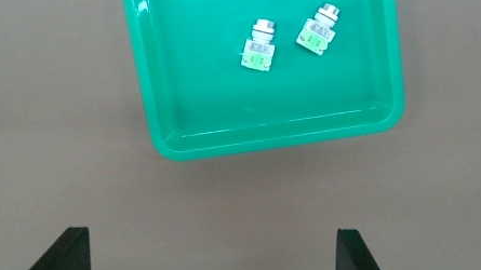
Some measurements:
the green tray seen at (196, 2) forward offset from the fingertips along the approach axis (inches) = 15.5
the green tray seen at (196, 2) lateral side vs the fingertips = left
